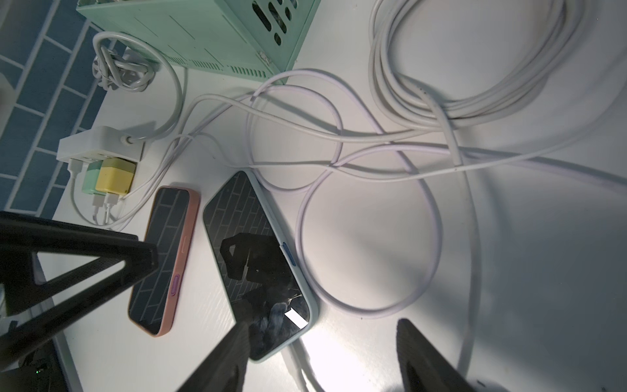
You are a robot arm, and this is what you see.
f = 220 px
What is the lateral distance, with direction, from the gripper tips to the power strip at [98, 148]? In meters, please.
0.284 m to the left
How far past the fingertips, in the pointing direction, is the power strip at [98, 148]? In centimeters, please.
approximately 21.9 cm
